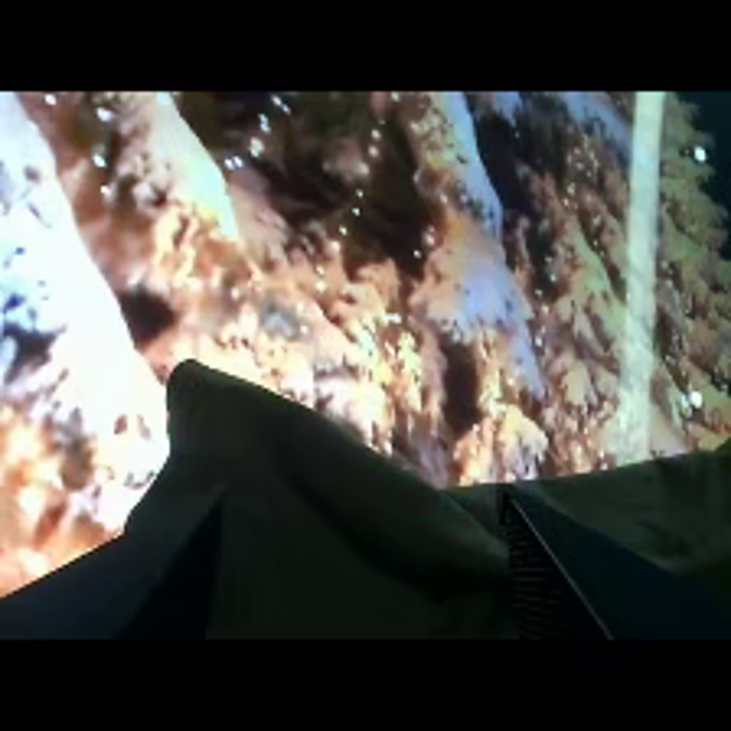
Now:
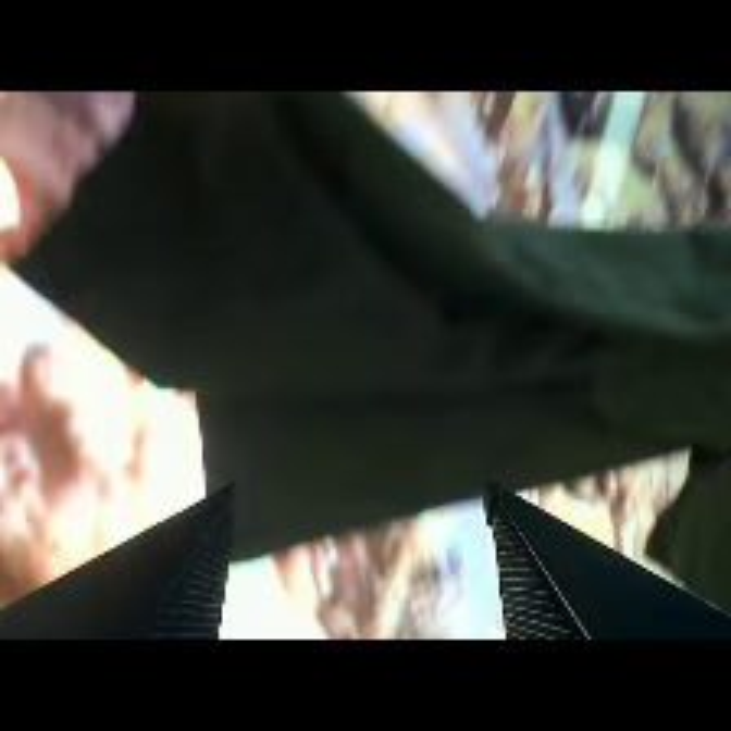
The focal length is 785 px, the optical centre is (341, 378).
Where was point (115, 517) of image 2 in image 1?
out of view
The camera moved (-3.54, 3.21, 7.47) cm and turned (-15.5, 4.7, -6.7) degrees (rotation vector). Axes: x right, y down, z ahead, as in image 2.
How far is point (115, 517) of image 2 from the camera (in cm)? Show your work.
In image 1: out of view, so can't triangulate
Depth by eye: about 29.6 cm
